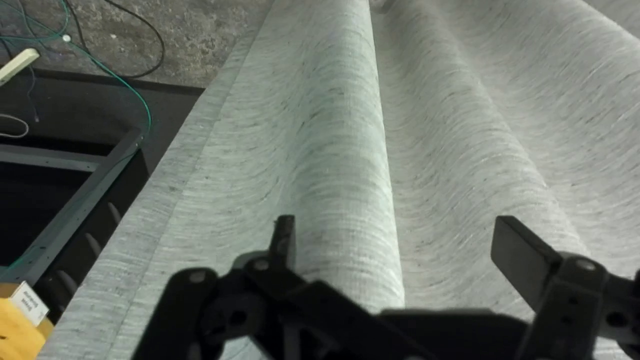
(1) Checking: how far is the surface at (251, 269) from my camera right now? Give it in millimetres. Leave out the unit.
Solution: 113
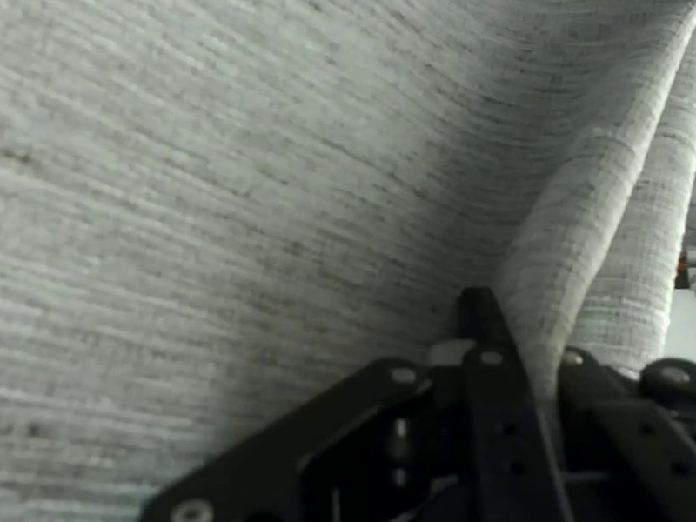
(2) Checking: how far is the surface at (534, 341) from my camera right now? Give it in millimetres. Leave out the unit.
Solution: 133
